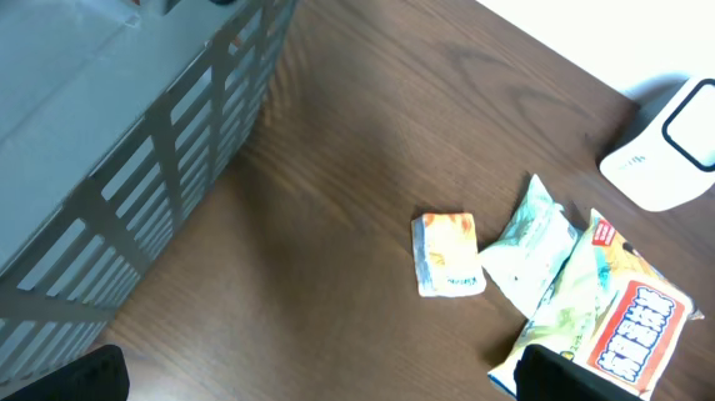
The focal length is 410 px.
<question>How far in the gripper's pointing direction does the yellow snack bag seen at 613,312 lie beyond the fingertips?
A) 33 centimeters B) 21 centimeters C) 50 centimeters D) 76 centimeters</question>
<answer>B) 21 centimeters</answer>
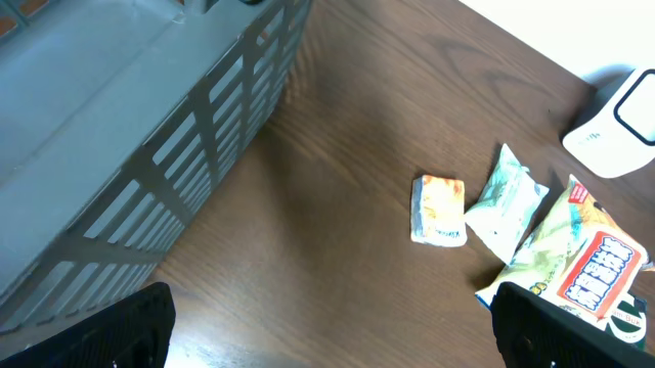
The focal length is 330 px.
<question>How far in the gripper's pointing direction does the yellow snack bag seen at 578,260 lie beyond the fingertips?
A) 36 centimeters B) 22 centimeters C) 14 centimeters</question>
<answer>B) 22 centimeters</answer>
